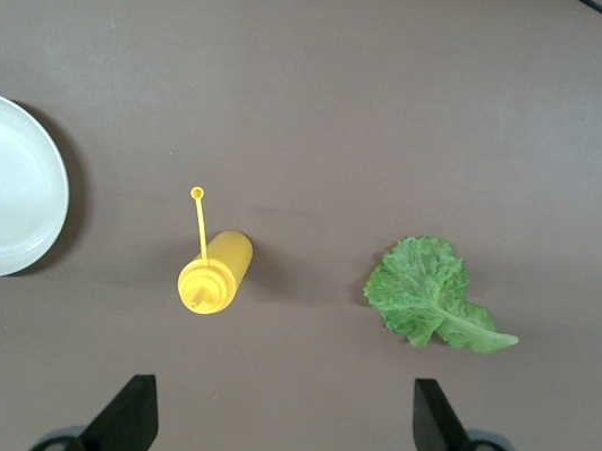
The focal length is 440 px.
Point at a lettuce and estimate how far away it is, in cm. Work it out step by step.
Location: (417, 288)
Endpoints: (392, 250), (462, 347)
Apparent span = √((462 − 392)² + (347 − 250)²) = 120 px
Actual span ≈ 13.5 cm
Distance = focal length × actual span ÷ apparent span = 440 × 13.5 ÷ 120 = 49.5 cm
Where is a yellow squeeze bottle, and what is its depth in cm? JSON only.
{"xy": [210, 280], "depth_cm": 34.5}
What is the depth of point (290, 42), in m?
0.46
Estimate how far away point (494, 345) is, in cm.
47.0
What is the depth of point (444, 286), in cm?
48.6
